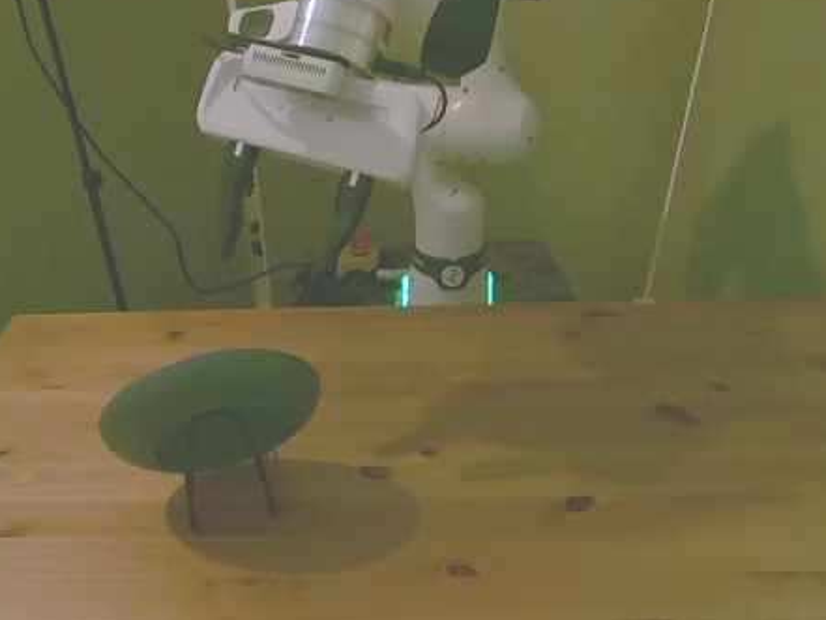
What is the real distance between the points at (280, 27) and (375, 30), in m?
0.078
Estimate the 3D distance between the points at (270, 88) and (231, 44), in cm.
5.0
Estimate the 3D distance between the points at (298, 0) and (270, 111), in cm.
8.8
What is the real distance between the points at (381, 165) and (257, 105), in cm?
12.3
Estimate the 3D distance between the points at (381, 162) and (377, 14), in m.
0.117
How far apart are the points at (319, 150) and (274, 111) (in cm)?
5.4
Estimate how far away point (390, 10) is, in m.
0.596
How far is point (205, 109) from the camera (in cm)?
63.7
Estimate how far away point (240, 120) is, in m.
0.628
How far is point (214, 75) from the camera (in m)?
0.630
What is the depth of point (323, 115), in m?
0.606
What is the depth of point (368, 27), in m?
0.584
